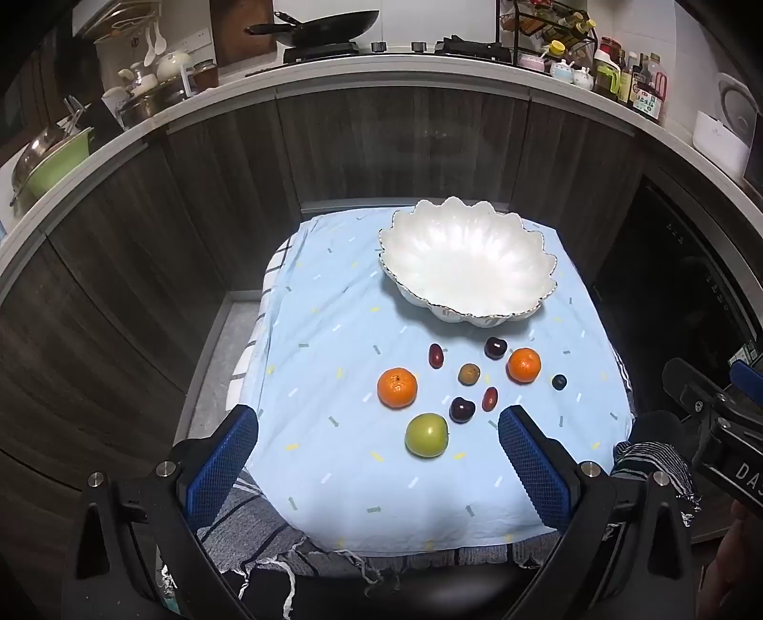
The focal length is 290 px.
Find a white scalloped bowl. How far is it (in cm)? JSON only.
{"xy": [459, 261], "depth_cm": 49.2}
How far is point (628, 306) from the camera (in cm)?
65.9
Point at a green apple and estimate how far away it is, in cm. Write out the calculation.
Location: (427, 429)
Opposite edges: (405, 435), (448, 435)
Size in the image = 448 - 405 = 43 px
Actual size ≈ 4.5 cm
Depth = focal length × actual size / size in the image = 290 × 4.5 / 43 = 30.3 cm
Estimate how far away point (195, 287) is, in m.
0.834
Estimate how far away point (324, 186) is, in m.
0.706
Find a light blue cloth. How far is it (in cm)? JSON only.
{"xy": [332, 463], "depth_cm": 30.4}
